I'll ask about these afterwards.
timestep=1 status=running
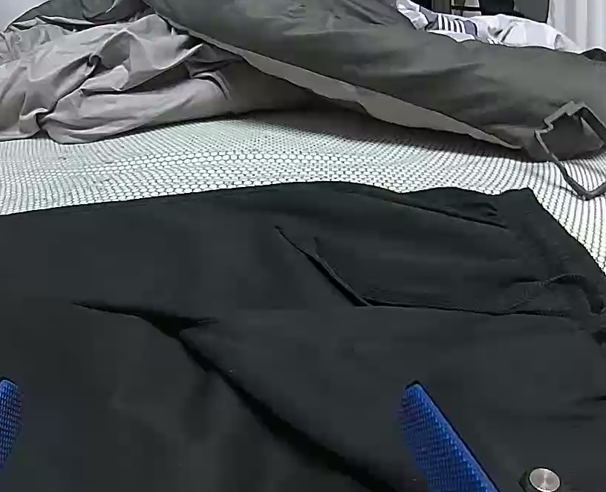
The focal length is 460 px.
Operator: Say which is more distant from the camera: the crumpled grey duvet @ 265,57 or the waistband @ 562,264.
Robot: crumpled grey duvet
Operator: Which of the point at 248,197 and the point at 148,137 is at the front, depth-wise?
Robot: point at 248,197
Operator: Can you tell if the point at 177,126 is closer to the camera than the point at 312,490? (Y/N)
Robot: N
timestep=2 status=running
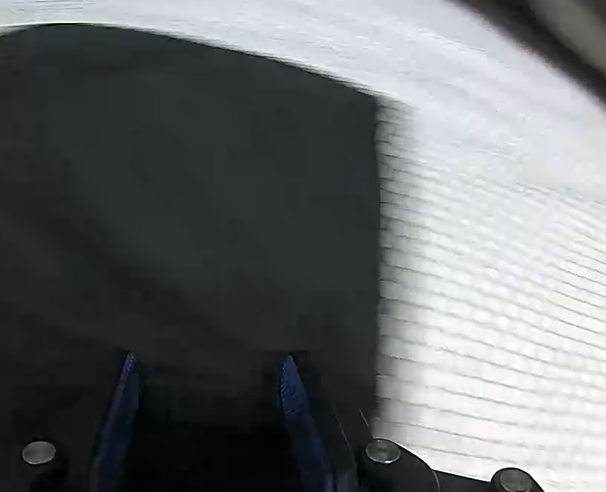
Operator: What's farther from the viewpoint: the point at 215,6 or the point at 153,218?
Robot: point at 215,6
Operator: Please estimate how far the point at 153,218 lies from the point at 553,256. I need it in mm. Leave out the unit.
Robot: 198
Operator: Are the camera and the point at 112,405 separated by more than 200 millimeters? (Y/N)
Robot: N
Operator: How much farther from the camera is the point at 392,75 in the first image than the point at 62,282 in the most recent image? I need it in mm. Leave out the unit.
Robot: 442
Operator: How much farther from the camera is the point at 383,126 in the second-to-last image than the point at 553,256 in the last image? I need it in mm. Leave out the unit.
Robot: 482
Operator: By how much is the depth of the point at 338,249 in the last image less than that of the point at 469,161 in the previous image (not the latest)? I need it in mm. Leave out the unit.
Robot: 393
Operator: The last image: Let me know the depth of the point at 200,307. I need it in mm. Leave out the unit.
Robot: 143
